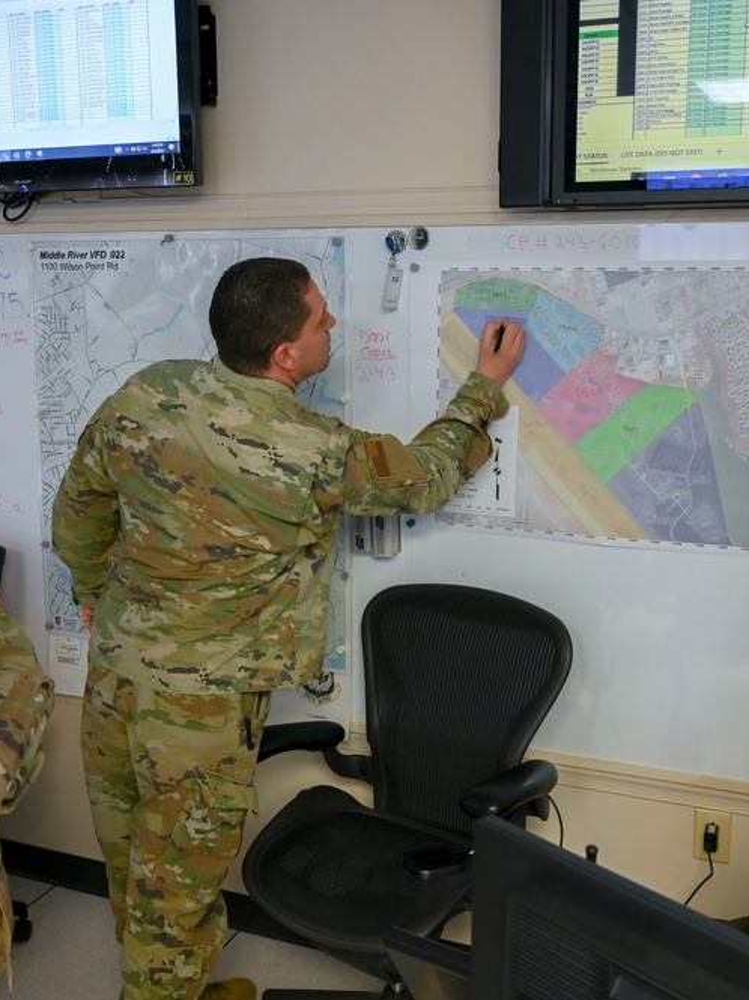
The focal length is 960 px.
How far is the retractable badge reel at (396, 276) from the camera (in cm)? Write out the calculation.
Opposite edges: (396, 230), (393, 312)
True size ≈ 19.4 cm
Apparent size = √((396 − 393)² + (312 − 230)²) = 82 px
Depth = focal length × true size ÷ apparent size = 960 × 19.4 ÷ 82 = 227.1 cm
